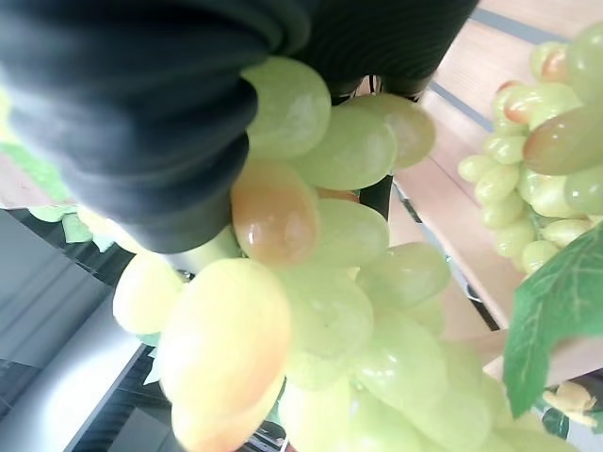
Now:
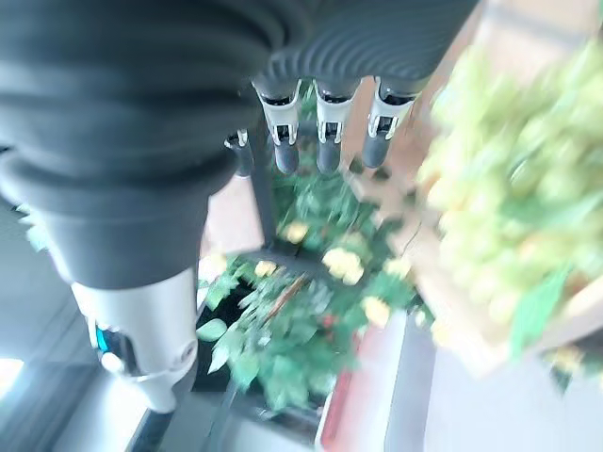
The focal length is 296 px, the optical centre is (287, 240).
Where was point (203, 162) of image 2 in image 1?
on the gripper
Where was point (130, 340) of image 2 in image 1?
moved
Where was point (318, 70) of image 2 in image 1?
moved
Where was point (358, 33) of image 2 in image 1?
moved
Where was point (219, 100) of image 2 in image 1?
on the gripper
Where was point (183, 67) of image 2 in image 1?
on the gripper
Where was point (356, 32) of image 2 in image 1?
moved
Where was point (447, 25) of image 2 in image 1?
on the gripper
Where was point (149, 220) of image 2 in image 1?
on the gripper
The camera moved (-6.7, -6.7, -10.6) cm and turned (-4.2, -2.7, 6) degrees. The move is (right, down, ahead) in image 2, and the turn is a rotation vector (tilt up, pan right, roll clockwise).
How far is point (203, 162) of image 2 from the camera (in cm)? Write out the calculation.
Same point in image 1: it moves with the camera, so can't triangulate
Depth ≈ 6.0 cm
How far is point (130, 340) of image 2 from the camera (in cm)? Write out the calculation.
Same point in image 1: it moved, so can't triangulate
Depth ≈ 8.1 cm
